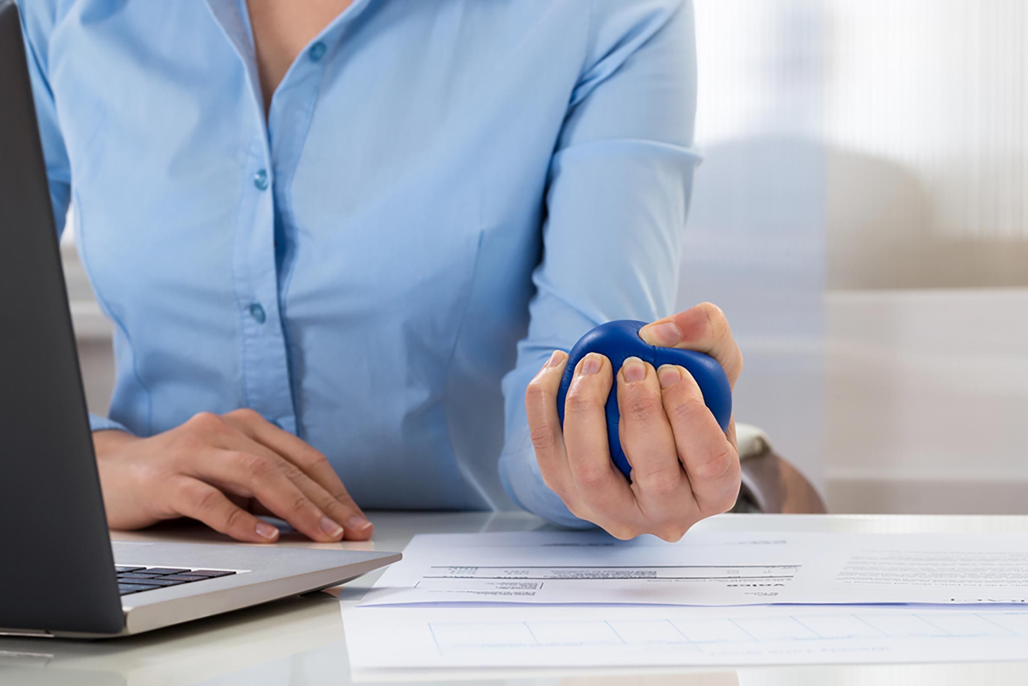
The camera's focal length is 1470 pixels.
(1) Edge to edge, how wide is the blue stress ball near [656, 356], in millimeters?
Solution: Approximately 70 mm.
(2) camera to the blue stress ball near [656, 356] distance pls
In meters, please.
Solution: Approximately 0.624 m.
